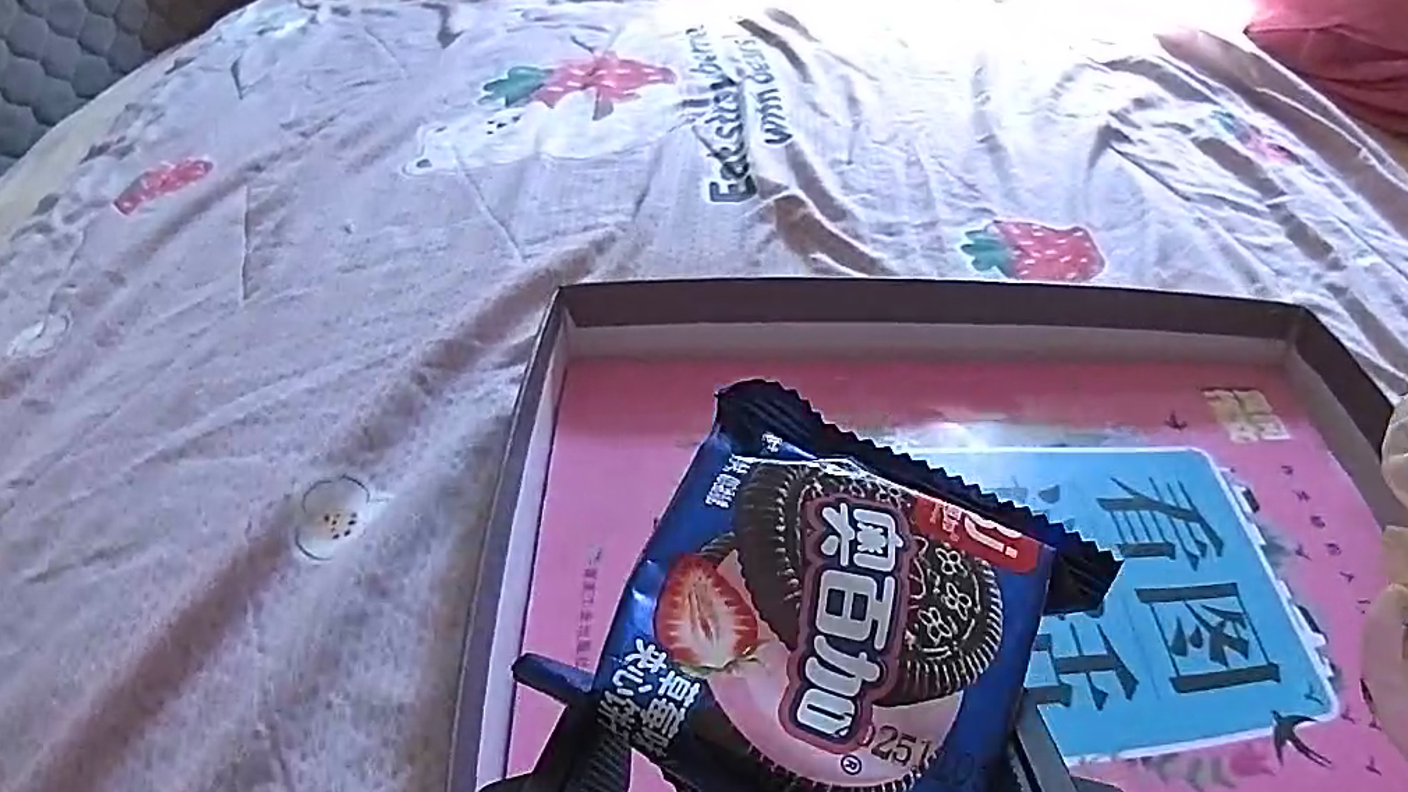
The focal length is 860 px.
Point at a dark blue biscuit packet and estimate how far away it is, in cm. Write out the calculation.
Pixel: (827, 619)
Opposite edges: (635, 571), (1001, 754)
Size in the image = sqrt((1001 - 635)^2 + (754 - 571)^2) = 409 px
True size: about 5.0 cm
Depth = focal length * true size / size in the image = 860 * 5.0 / 409 = 10.5 cm
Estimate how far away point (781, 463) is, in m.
0.12
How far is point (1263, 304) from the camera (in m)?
0.31
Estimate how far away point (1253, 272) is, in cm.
38.4
